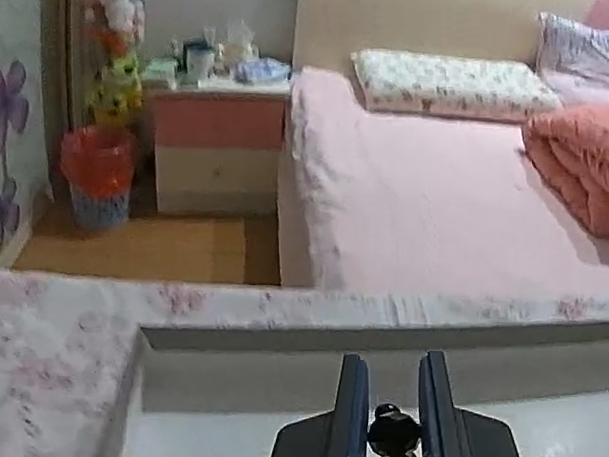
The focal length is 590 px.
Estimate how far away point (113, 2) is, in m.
1.692
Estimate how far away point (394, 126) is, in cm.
164.0
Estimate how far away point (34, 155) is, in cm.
171.6
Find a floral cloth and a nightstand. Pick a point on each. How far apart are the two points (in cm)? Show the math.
Floral cloth: pixel (471, 89), depth ~ 180.1 cm
Nightstand: pixel (217, 136), depth ~ 184.7 cm
Gap across the image ~ 83.0 cm
Depth gap = 184.7 - 180.1 = 4.6 cm
Total distance = sqrt(gap across the image**2 + depth gap**2) = sqrt(83.0**2 + 4.6**2) = 83.1 cm
